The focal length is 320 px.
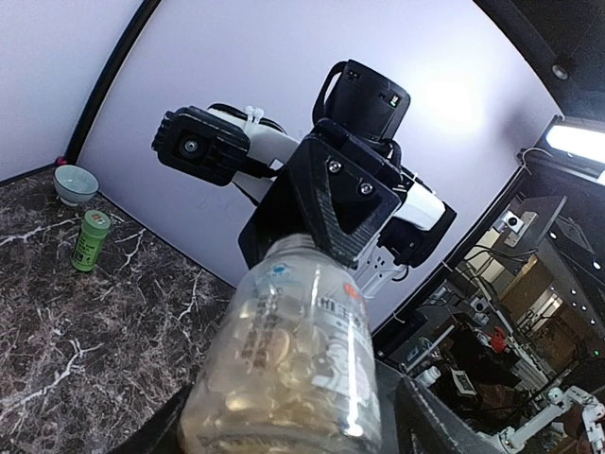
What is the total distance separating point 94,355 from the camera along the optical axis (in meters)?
0.399

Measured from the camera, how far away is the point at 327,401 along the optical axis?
0.059m

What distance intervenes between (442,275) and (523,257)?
0.783ft

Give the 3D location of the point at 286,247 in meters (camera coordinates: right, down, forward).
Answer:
(-0.003, 0.008, 0.139)

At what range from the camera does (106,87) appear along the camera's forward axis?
677mm

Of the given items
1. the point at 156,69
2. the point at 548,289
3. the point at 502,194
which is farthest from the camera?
the point at 548,289

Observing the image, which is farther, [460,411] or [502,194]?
[460,411]

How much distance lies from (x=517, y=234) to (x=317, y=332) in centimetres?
87.9

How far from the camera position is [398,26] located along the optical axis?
619mm

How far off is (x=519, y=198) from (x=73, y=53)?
1151mm

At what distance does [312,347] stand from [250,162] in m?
0.154

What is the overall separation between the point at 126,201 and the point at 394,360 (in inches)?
37.21

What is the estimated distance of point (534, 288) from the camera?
4.471 metres

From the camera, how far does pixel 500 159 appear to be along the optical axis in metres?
0.719

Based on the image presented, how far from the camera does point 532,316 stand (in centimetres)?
427.6

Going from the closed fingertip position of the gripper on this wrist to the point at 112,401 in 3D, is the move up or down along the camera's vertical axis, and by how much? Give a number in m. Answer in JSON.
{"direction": "down", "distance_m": 0.188}

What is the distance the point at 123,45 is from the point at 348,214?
2.559ft

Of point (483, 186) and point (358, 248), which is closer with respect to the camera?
point (358, 248)

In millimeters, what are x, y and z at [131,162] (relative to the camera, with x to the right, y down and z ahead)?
(-418, -171, 754)

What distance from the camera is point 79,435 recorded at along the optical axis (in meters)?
0.288

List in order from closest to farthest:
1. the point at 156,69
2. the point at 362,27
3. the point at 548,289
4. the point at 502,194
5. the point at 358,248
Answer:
the point at 358,248 → the point at 362,27 → the point at 156,69 → the point at 502,194 → the point at 548,289

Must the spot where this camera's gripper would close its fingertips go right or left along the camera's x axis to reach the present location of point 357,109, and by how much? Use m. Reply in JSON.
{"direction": "right", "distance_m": 0.048}

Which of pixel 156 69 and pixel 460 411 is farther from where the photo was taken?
pixel 460 411

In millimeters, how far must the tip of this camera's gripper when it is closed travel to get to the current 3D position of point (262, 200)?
132

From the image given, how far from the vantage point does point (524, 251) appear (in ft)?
2.140

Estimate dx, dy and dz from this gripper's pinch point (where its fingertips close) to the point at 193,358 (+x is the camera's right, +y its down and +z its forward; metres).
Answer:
(-0.182, 0.178, 0.437)

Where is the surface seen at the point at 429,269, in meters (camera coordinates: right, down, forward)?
(0.371, 0.111, 0.833)
